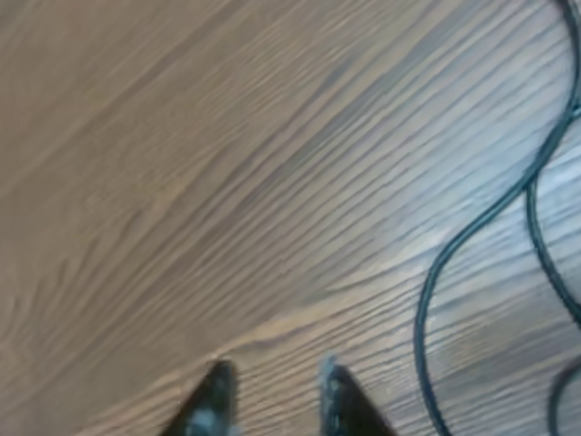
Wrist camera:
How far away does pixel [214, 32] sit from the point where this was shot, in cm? 37.1 centimetres.
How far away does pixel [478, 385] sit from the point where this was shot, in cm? 27.7 centimetres.
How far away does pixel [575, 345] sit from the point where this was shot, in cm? 26.0 centimetres.
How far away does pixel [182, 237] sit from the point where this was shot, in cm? 36.6 centimetres.
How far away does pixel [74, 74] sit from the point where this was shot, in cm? 42.8 centimetres.
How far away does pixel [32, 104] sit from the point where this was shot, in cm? 44.7 centimetres.
